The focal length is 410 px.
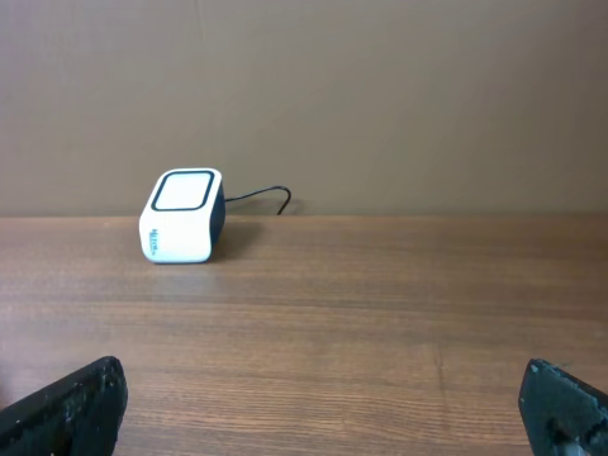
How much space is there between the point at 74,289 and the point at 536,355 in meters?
0.494

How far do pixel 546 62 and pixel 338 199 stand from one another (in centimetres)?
33.5

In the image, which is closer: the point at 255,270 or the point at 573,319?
the point at 573,319

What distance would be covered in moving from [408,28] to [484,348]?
0.400 meters

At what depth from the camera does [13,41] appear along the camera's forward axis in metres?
0.596

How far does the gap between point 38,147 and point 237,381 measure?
552 mm

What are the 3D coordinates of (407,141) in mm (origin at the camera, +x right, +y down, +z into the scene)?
(149, -125, 585)

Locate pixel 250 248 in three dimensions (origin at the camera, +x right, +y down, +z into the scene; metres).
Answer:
(-0.071, 0.028, 0.553)

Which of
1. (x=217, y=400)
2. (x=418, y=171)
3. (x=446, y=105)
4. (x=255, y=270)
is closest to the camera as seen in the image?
(x=217, y=400)

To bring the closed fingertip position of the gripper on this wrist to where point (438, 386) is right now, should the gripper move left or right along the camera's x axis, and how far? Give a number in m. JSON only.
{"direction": "right", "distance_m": 0.104}

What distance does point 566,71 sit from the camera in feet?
1.692

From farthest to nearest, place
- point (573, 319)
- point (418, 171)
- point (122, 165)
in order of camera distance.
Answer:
point (122, 165) → point (418, 171) → point (573, 319)

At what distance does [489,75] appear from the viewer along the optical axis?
53.1 centimetres

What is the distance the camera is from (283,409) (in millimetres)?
316

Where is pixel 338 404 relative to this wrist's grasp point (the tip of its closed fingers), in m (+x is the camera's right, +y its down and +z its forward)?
(0.023, 0.102, 0.221)

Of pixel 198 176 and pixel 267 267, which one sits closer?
pixel 267 267

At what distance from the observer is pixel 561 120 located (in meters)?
0.544

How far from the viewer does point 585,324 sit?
37.5 centimetres

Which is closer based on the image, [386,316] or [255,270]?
[386,316]

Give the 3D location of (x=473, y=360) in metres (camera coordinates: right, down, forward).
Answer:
(0.146, 0.114, 0.346)

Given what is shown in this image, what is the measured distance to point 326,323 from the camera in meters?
0.405

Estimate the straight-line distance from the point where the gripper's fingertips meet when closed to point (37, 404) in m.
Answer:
0.055

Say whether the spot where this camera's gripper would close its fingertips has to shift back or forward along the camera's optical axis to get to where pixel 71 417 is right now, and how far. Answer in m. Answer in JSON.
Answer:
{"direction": "back", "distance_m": 0.017}

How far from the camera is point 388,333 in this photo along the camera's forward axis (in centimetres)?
38.5

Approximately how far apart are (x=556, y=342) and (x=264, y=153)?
17.57 inches

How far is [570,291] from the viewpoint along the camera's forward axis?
1.387 feet

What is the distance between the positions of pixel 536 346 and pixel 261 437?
249mm
